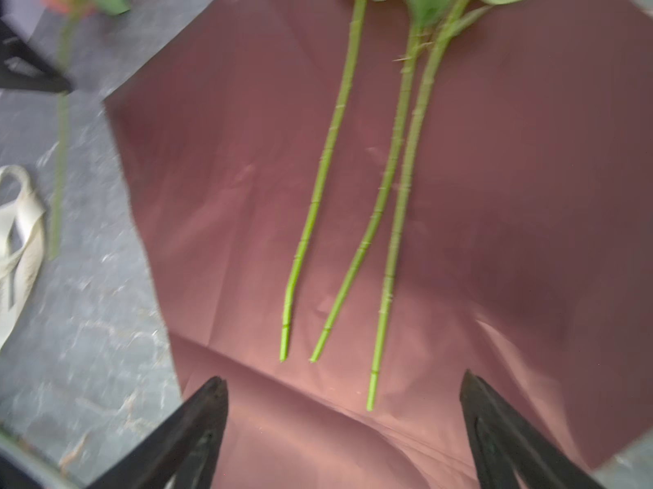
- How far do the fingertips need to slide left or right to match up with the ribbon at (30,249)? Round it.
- 38 centimeters to the left
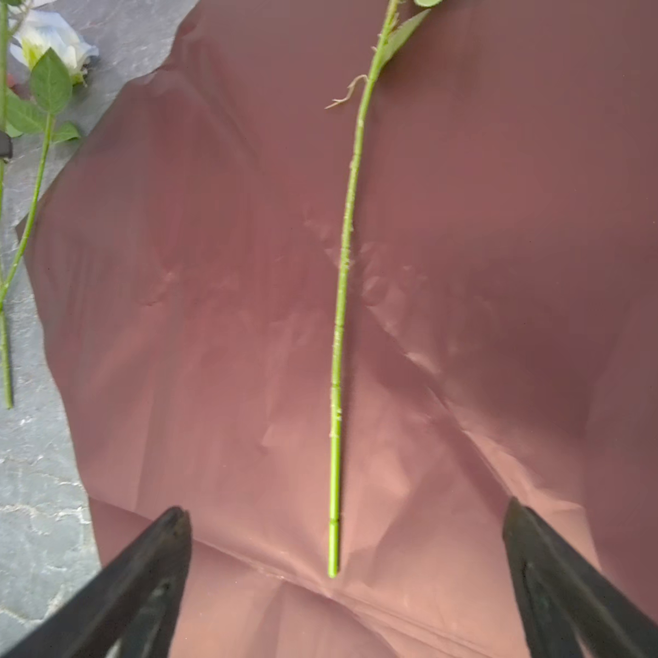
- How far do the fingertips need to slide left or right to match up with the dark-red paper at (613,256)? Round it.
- 15 centimeters to the right
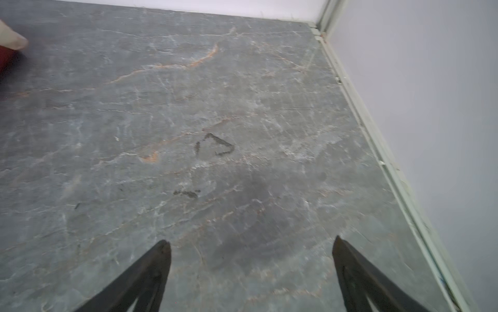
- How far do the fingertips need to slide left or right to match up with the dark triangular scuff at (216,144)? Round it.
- 4 centimeters to the left
